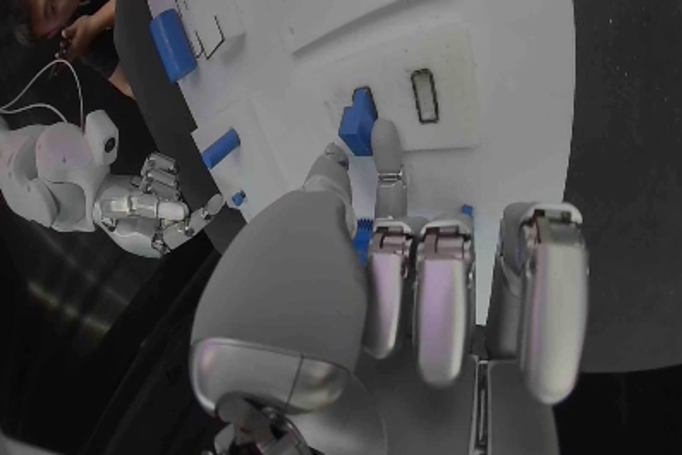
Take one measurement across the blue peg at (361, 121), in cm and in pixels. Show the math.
Physical span ≈ 1.9 cm
Edges: (342, 118), (374, 123)
Span in pixels = √((374 - 342)² + (123 - 118)²) = 32 px
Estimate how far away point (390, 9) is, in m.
0.106
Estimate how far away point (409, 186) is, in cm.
15.8
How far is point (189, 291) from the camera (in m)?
0.867
